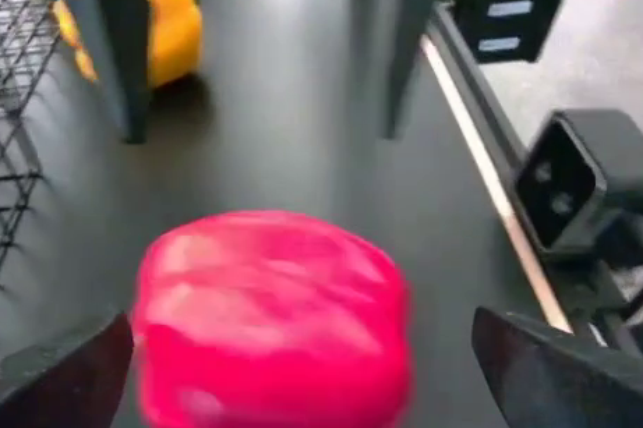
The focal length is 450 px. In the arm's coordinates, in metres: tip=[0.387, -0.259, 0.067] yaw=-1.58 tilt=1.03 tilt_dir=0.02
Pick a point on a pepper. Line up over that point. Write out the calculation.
Pepper: pixel (269, 339)
Spot straight below the gripper: (306, 333)
Error right in the picture ≈ -0.009 m
Error up in the picture ≈ -0.002 m
Picture right, in the arm's axes = (cos(yaw), sin(yaw)) = (cos(-1.58), sin(-1.58)) = (-0.009, -1.000)
Picture up, in the arm's axes = (-sin(yaw), cos(yaw)) = (1.000, -0.009)
Move = error right * picture right + error up * picture up = -0.009 * (-0.009, -1.000) + (-0.002) * (1.000, -0.009) = (-0.002, 0.009) m
Target = tip + move = (0.387, -0.259) + (-0.002, 0.009) = (0.385, -0.250) m
Length of the move = sqrt((-0.002)^2 + 0.009^2) = 0.009 m
Lined up before the move (within 0.02 m)? 0.009 < 0.02, so yes
